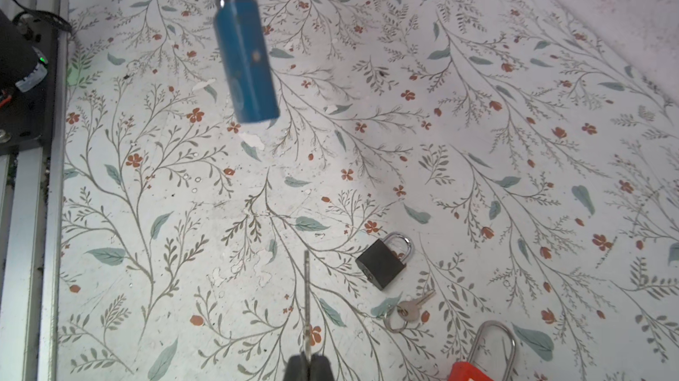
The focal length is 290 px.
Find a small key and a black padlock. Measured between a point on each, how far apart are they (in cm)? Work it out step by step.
Small key: pixel (408, 309), depth ~ 23.7 cm
Black padlock: pixel (379, 263), depth ~ 24.5 cm
Gap in the image plane ~ 4.1 cm
Depth gap = 24.5 - 23.7 = 0.8 cm
Total distance = sqrt(gap in the image plane**2 + depth gap**2) = sqrt(4.1**2 + 0.8**2) = 4.2 cm
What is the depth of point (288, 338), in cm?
22.7
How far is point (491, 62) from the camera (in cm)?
38.3
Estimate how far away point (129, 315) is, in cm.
22.9
